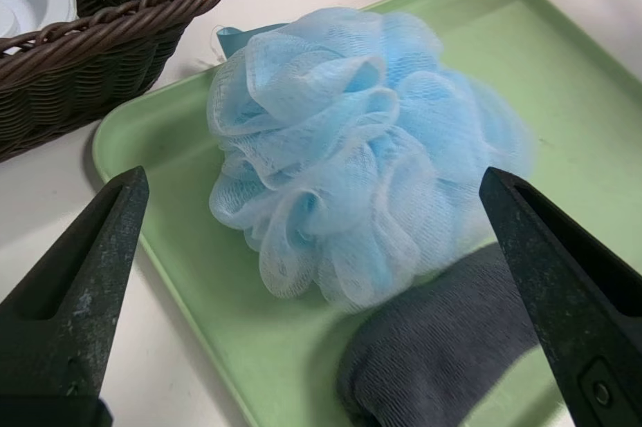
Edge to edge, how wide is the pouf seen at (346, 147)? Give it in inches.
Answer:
Approx. 5.2 in.
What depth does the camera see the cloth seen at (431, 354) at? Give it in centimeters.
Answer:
Approx. 19.1 cm.
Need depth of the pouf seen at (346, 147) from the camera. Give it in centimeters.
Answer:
Approx. 16.0 cm.
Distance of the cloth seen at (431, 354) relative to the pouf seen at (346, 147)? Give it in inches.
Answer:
Approx. 3.9 in.
